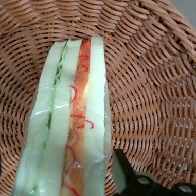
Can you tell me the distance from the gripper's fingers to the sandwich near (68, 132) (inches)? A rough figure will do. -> ~2 inches
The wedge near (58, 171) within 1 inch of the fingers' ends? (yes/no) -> no
